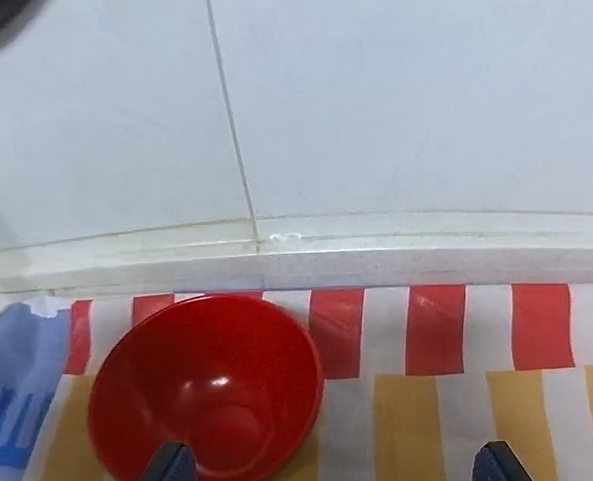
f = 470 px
pixel (67,274) observed depth:
327 mm
camera range to pixel (590,192):
263 mm
range to pixel (358,269):
298 mm
closest to lens, pixel (83,265) or pixel (424,324):
pixel (424,324)
